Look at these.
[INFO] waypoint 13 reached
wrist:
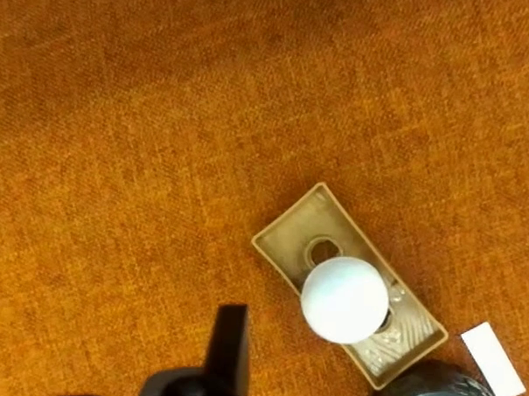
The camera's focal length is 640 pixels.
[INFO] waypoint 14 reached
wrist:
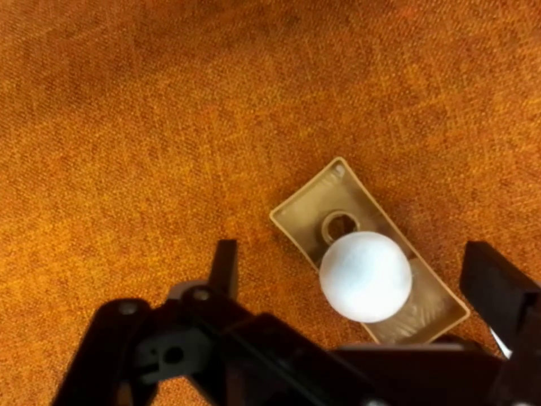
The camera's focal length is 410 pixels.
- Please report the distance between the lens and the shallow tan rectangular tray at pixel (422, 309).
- The estimated depth of the shallow tan rectangular tray at pixel (422, 309) from the camera is 0.187 metres.
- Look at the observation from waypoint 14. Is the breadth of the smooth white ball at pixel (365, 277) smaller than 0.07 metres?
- yep
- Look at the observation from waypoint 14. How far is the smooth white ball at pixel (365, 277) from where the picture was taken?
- Along the camera's viewing axis, the smooth white ball at pixel (365, 277) is 0.159 metres out.
